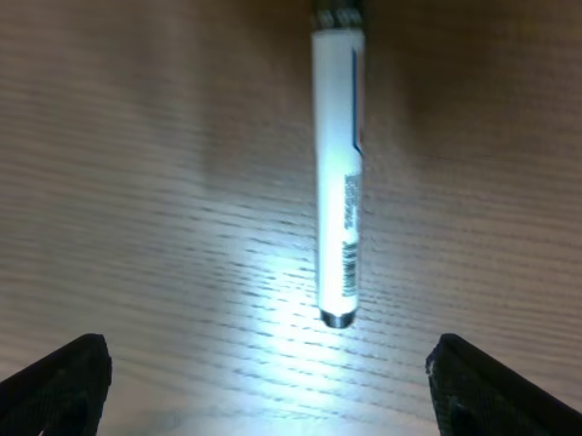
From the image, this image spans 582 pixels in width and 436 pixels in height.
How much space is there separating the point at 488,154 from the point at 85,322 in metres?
0.173

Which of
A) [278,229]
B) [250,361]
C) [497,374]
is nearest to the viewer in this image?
[497,374]

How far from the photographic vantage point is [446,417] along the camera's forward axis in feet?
0.294

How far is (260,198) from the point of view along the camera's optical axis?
144mm

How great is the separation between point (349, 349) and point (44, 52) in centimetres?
16.0

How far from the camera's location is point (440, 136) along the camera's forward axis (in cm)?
13.4

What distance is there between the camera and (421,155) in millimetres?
137

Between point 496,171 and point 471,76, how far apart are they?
3.3cm

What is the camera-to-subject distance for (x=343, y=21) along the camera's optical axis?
110mm

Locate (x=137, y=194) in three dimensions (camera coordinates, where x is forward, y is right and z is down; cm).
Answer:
(14.5, -5.8, -0.9)

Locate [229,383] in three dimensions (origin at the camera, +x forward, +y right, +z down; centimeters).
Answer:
(17.6, -2.8, 7.5)

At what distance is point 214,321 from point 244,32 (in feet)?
0.367

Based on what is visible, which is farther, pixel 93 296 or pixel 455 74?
pixel 93 296

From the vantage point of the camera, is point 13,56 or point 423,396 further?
point 423,396

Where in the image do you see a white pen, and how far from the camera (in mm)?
(337, 170), 123 mm

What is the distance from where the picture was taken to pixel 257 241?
5.91 inches

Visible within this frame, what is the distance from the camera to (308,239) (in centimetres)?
14.9

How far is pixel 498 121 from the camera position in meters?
0.132
